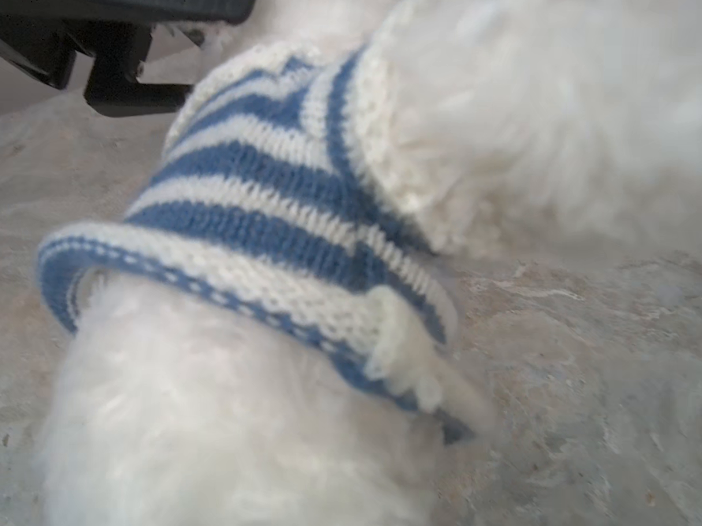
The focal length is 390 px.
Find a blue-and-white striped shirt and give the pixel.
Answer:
[281, 198]

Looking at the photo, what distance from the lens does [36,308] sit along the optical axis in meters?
0.32

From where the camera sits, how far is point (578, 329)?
1.359ft

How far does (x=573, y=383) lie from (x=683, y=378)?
0.367ft

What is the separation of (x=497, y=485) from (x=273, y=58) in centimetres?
32.1

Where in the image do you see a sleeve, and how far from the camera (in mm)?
(366, 137), 66 mm

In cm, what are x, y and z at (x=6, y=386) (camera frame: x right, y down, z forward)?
(-27.9, 9.3, 27.9)

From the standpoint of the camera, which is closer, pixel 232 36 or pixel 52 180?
pixel 232 36

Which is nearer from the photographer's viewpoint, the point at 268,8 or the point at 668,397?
the point at 268,8

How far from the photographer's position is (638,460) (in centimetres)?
34.1

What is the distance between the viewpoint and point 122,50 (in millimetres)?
169

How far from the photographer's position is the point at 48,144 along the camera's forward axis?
0.45m

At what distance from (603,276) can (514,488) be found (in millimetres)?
263

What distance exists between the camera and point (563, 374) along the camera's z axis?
379mm

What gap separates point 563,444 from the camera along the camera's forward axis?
13.27 inches

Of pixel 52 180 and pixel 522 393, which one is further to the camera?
pixel 52 180

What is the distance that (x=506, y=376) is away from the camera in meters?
0.37

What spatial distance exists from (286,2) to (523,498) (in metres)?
0.34

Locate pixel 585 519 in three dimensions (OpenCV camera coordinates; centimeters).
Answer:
(17.4, 18.1, 30.4)
